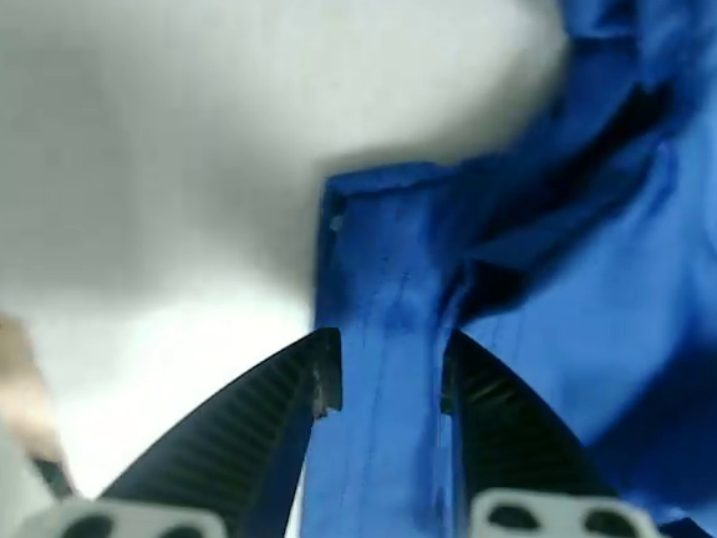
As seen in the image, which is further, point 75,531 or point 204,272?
point 204,272

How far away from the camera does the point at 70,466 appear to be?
13.8 cm

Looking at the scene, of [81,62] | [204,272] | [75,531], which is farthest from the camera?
[204,272]

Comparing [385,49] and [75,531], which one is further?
[385,49]

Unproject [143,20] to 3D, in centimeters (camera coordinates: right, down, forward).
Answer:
(-3.9, -4.5, 10.2)

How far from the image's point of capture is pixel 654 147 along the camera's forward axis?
12.4 centimetres

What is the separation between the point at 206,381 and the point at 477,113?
0.286 feet

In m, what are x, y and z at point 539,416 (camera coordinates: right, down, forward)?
(0.032, 0.026, 0.099)

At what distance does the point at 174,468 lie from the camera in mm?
87

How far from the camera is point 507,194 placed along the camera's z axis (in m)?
0.12

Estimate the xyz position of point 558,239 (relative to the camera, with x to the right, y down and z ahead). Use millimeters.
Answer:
(46, -7, 128)

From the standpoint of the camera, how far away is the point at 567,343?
0.14 metres

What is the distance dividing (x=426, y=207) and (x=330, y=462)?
7.1cm

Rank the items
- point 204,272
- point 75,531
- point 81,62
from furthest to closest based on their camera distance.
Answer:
point 204,272, point 81,62, point 75,531

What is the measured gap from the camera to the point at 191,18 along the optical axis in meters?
0.10

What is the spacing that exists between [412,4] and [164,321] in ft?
0.28

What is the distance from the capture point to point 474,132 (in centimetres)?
12.1

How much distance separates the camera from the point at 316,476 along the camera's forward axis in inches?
5.76

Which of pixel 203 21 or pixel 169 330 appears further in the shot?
pixel 169 330

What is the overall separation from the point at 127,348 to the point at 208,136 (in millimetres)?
52

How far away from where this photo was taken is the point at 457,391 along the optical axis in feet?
0.35

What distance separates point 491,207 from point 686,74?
0.166 ft

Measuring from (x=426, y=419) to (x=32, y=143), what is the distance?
0.11 metres
